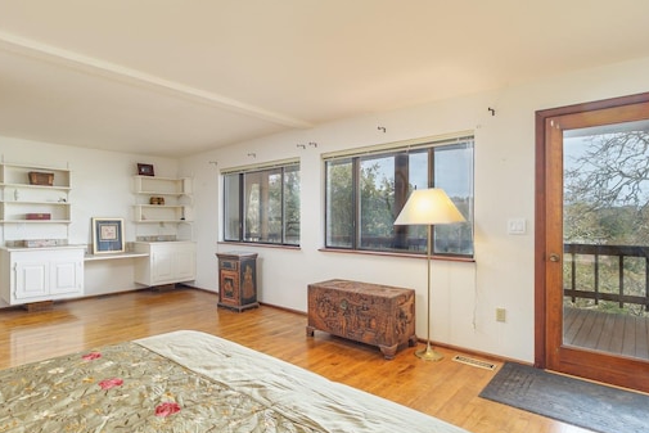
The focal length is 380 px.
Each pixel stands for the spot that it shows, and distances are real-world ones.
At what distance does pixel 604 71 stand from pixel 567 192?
0.92 m

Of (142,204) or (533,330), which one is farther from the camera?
(142,204)

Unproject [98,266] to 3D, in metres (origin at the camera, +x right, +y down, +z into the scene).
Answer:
(-3.56, 0.79, 5.78)

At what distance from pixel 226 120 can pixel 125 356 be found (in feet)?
10.4

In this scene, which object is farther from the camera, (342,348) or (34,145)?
(34,145)

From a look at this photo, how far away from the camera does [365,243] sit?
14.4 ft

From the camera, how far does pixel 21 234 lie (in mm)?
5058

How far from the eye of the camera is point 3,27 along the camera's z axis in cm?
210

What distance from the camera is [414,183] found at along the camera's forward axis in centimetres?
402

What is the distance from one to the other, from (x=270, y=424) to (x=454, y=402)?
6.36 ft

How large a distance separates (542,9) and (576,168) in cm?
146

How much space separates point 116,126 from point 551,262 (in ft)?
15.4

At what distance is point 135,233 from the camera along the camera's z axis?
627 cm

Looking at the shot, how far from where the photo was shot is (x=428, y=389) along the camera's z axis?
2841 mm

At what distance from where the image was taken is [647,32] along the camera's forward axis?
2.52 metres

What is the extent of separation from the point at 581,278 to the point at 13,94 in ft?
16.4

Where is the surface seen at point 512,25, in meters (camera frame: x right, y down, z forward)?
(1.09, -1.13, 2.34)

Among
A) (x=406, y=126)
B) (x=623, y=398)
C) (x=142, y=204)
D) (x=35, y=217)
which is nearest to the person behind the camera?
(x=623, y=398)

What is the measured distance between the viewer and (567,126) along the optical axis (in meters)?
3.17

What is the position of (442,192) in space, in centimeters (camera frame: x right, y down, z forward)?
(101, -22, 344)

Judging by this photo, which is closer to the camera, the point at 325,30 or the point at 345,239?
the point at 325,30

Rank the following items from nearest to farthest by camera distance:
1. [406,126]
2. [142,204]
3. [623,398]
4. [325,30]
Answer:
[325,30]
[623,398]
[406,126]
[142,204]

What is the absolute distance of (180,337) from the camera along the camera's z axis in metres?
1.94
